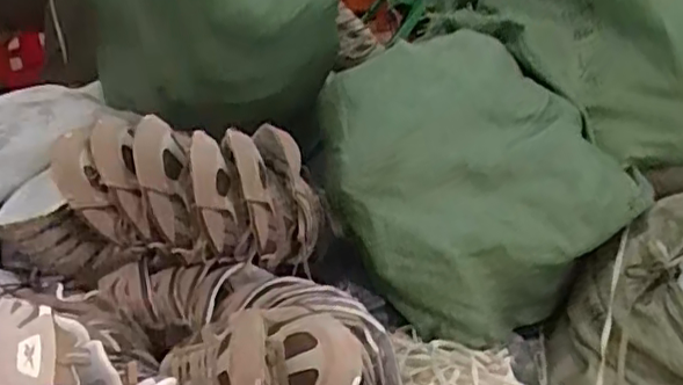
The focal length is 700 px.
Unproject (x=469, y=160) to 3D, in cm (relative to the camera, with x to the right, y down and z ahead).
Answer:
(18.8, -4.7, 103.9)

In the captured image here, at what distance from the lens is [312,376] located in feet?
2.219

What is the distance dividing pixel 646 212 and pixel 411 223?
433mm

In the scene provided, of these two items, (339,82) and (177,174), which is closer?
(177,174)

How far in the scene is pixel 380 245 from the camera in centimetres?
101.9

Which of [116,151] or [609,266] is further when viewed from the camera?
[609,266]

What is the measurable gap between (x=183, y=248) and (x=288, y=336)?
305 mm

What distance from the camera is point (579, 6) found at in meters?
1.366

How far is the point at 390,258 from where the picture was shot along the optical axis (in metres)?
1.015

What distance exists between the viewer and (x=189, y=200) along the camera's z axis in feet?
3.037

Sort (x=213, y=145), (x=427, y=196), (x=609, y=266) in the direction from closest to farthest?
(x=213, y=145), (x=427, y=196), (x=609, y=266)

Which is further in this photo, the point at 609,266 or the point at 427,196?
the point at 609,266

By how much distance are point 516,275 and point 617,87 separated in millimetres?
485

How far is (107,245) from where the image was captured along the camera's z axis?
0.968 metres

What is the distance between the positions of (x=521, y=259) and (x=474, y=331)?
123 mm

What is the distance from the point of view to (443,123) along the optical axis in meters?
1.050

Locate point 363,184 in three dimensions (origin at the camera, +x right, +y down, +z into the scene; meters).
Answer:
(0.032, -0.011, 1.026)

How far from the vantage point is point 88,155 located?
877mm

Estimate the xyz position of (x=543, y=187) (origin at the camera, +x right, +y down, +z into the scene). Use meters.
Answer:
(0.300, -0.008, 1.048)

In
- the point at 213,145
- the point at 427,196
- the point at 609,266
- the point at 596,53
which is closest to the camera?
the point at 213,145

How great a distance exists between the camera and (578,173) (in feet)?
3.546

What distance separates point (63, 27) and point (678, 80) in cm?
133.0

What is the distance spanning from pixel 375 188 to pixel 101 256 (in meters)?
0.404
